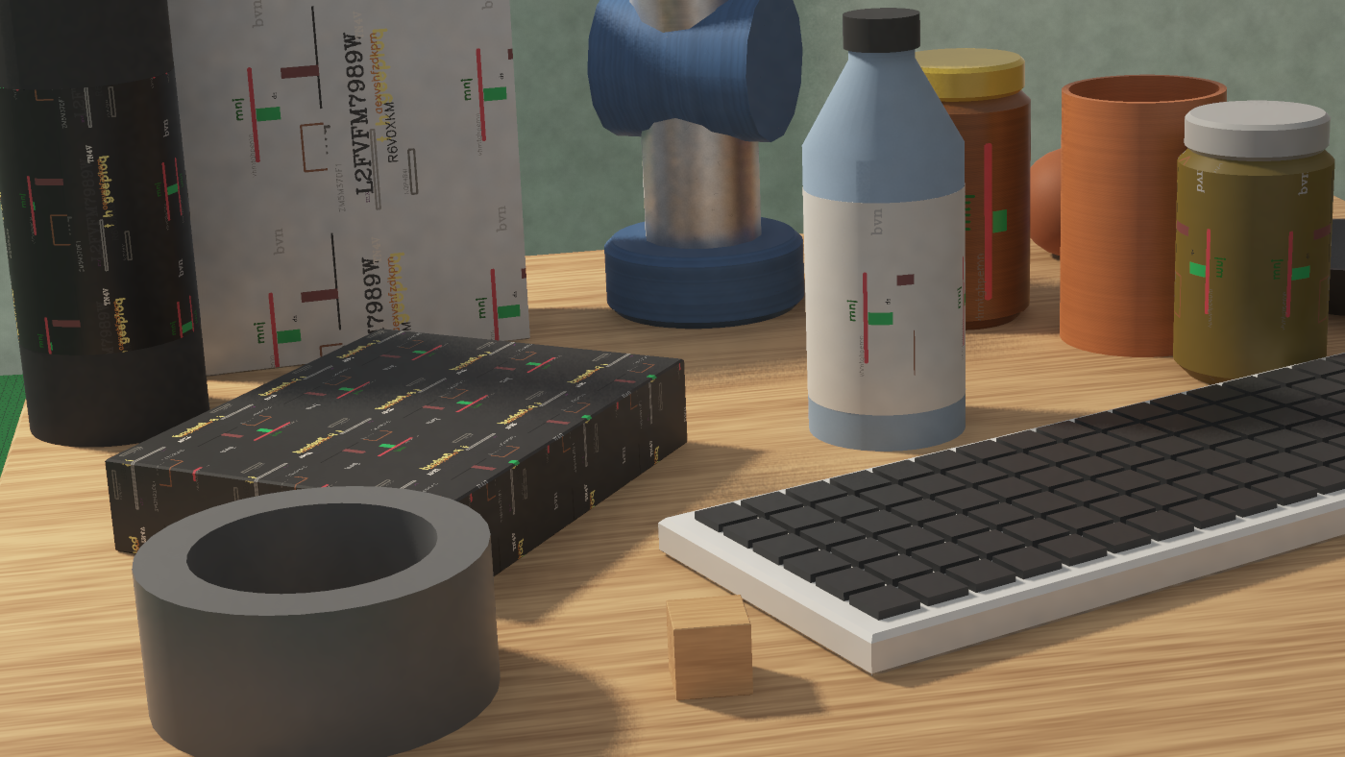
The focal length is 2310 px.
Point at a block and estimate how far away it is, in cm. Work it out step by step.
Location: (709, 647)
Edges: (706, 598), (713, 696)
Apparent size = sqrt((713 - 706)^2 + (696 - 598)^2) = 98 px
Real size: about 3.1 cm
Distance from the camera = focal length * real size / apparent size = 2310 * 3.1 / 98 = 73.1 cm
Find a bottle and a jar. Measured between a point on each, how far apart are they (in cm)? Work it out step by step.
Bottle: pixel (885, 248), depth: about 89.0 cm
Jar: pixel (1252, 238), depth: about 94.8 cm
Gap in the image plane: about 15.6 cm
Depth gap = 94.8 - 89.0 = 5.8 cm
Distance = sqrt(gap in the image plane^2 + depth gap^2) = sqrt(15.6^2 + 5.8^2) = 16.6 cm
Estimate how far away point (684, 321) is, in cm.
109.2
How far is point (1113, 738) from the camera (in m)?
0.67
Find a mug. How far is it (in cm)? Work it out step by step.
Location: (1122, 208)
Edges: (1140, 357), (1144, 75)
Apparent size = sqrt((1144 - 1140)^2 + (357 - 75)^2) = 282 px
Real size: about 13.3 cm
Distance from the camera = focal length * real size / apparent size = 2310 * 13.3 / 282 = 108.9 cm
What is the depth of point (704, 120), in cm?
108.0
